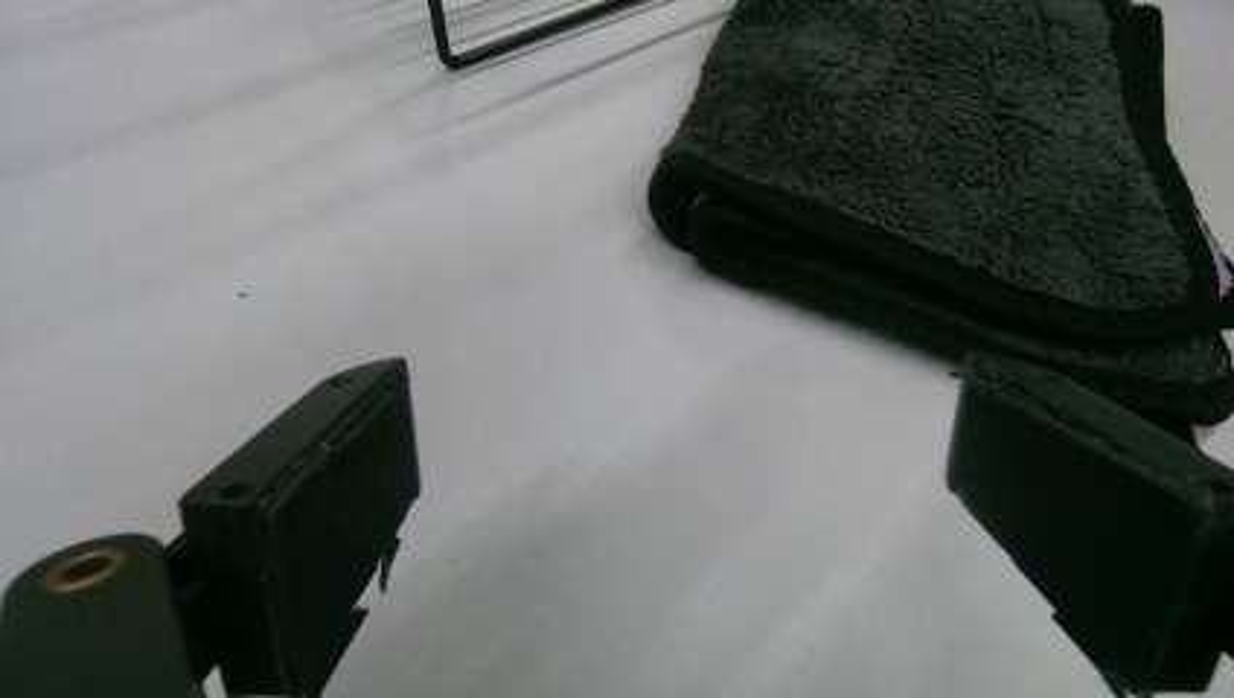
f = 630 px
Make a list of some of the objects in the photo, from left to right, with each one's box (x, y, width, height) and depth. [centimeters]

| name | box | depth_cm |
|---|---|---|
| black wire rack | [428, 0, 218, 70] | 23.4 |
| dark gray towel | [649, 0, 585, 425] | 17.7 |

